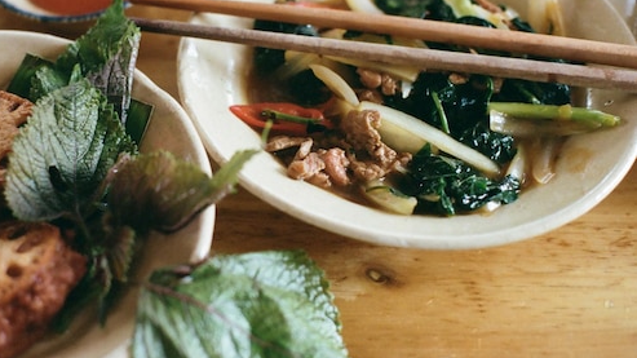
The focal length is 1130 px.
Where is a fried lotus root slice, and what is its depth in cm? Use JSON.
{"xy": [5, 287], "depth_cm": 37.7}
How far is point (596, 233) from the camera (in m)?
0.465
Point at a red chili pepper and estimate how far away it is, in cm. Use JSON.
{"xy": [282, 118], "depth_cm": 48.7}
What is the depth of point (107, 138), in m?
0.423
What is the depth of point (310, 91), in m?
0.506
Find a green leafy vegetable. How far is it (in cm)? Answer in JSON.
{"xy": [167, 189], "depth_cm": 39.4}
